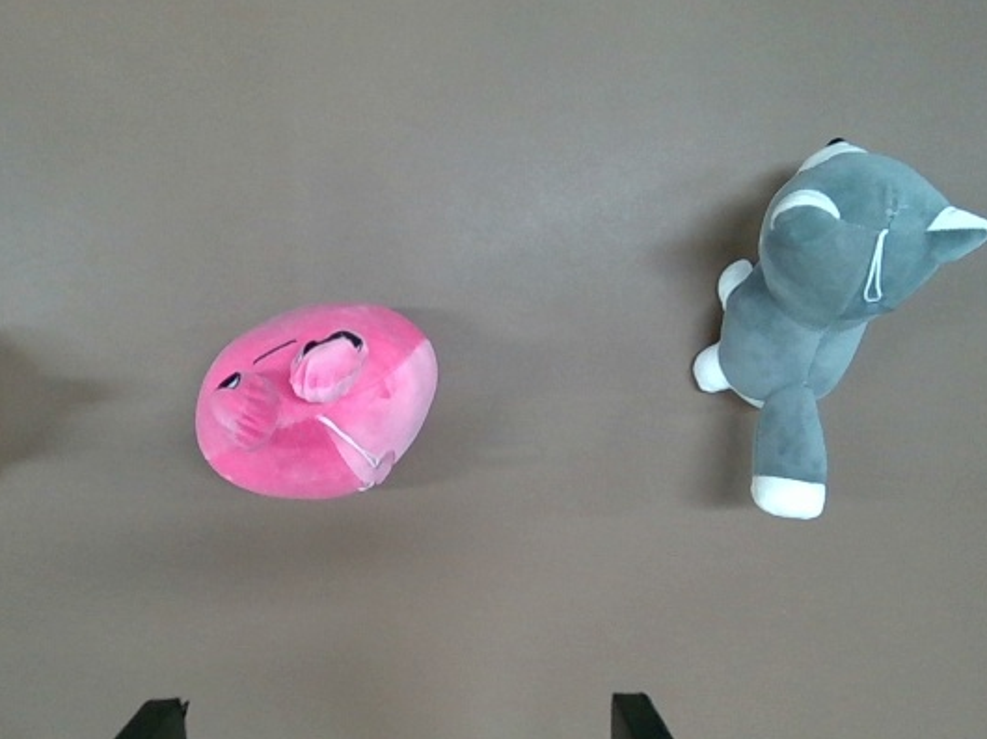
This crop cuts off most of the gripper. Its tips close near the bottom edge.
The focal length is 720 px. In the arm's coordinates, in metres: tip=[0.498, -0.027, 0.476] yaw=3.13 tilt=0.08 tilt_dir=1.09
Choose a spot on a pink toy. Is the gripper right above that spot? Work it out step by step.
Pink toy: pixel (317, 397)
Going straight down, the gripper lands at: (448, 413)
Gap right in the picture ≈ -0.076 m
Gap up in the picture ≈ 0.037 m
Picture right, in the arm's axes = (cos(yaw), sin(yaw)) = (cos(3.13), sin(3.13)) = (-1.000, 0.012)
Picture up, in the arm's axes = (-sin(yaw), cos(yaw)) = (-0.012, -1.000)
Move = gap right · picture right + gap up · picture up = -0.076 · (-1.000, 0.012) + 0.037 · (-0.012, -1.000) = (0.076, -0.038) m
Goal = tip + move = (0.498, -0.027) + (0.076, -0.038) = (0.574, -0.065) m
Distance to move = √(0.076² + (-0.038)²) = 0.085 m
Lined up (within 0.02 m)? 0.085 ≥ 0.02, so no
